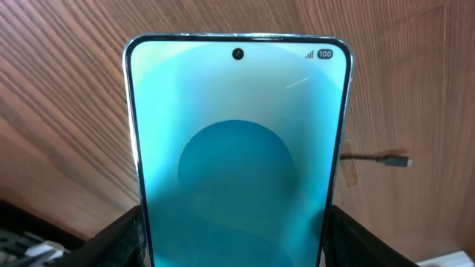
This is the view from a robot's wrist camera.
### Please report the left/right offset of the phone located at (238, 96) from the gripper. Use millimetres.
right: 1 mm

